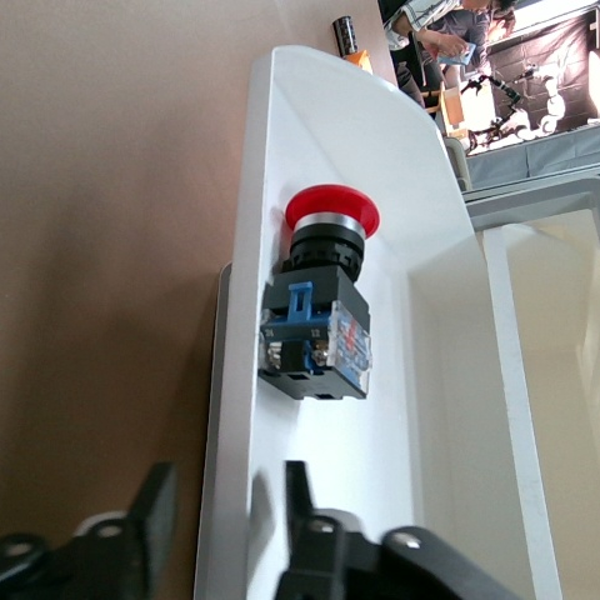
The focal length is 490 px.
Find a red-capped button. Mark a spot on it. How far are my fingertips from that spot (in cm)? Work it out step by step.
Where the fingertips would meet: at (230, 488), depth ≈ 16.4 cm
Red-capped button: at (330, 196), depth ≈ 19.3 cm
Forward = object depth - fingertip depth = 19.3 - 16.4 = 2.9 cm
Right of the fingertips ≈ 3.8 cm
Down from the fingertips ≈ -10.6 cm
Distance = sqrt(forward^2 + right^2 + down^2) = sqrt(2.9^2 + 3.8^2 + (-10.6)^2) = 11.6 cm
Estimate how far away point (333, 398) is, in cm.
17.8
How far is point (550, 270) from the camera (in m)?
0.36
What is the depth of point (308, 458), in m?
0.19
